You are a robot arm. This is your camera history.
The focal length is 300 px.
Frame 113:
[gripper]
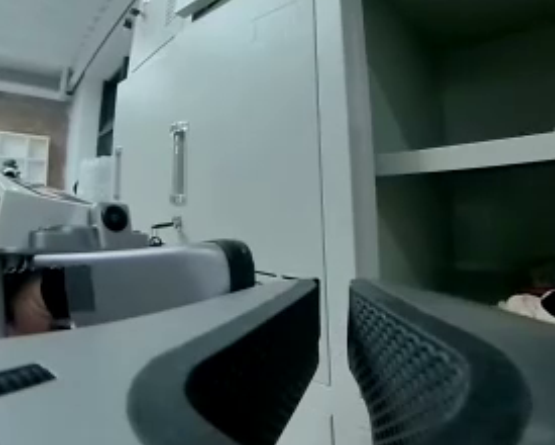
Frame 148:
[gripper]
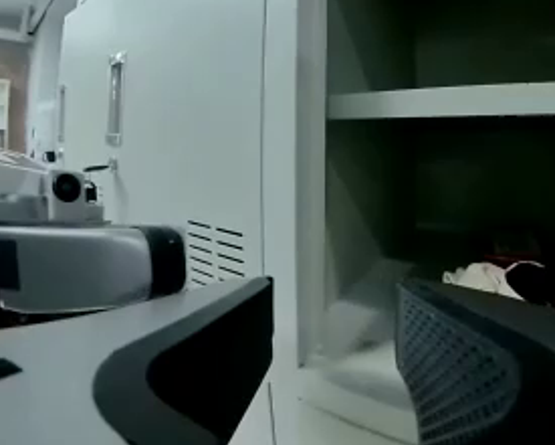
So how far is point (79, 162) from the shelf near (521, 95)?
About 22.9 inches, straight-line.
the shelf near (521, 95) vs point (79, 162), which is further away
Point (79, 162), it's more distant.
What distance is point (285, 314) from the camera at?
It's 9.2 inches away.
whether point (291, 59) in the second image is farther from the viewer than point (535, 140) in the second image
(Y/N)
N
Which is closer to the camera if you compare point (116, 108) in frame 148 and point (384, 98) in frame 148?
It's point (384, 98) in frame 148.
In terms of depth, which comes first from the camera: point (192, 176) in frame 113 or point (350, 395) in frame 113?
Should be point (350, 395) in frame 113.
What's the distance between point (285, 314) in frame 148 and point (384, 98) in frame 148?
Looks like 6.8 inches.
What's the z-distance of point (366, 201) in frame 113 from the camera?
Approximately 9.5 inches.
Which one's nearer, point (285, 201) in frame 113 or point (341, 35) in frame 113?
Pretty sure it's point (341, 35) in frame 113.
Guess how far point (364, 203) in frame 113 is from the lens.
About 9.5 inches.
